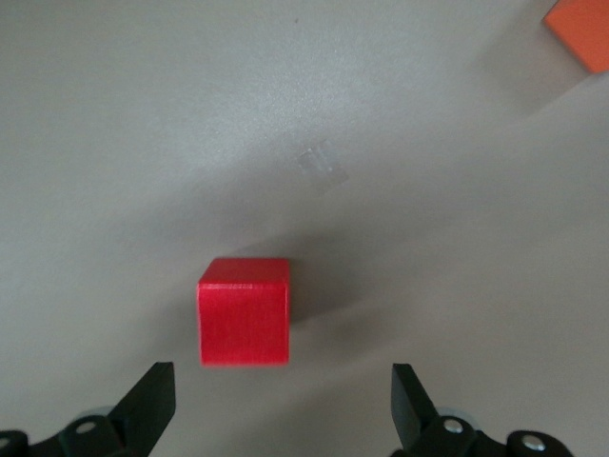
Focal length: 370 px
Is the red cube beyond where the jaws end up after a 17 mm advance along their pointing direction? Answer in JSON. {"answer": true}
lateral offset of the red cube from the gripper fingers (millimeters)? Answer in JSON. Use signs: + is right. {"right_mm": -25}
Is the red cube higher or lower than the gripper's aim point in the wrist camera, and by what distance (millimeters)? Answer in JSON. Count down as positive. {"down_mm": -17}
